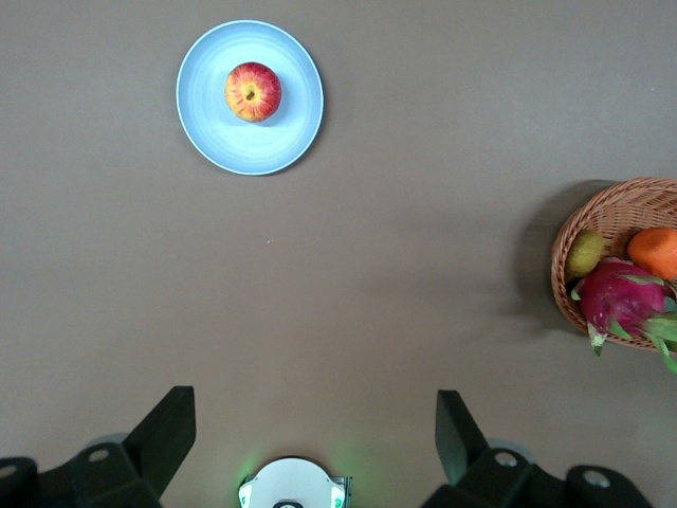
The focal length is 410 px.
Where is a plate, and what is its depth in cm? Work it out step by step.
Pixel: (297, 128)
Edges: (176, 97), (322, 97)
Size in pixels = 322 - 176 = 146 px
True size ~ 19.7 cm
Depth = focal length * true size / size in pixels = 410 * 19.7 / 146 = 55.3 cm
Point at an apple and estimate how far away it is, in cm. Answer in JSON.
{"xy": [252, 91], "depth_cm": 50.9}
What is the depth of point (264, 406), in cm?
68.8
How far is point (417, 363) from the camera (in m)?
0.679
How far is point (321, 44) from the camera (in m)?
0.560
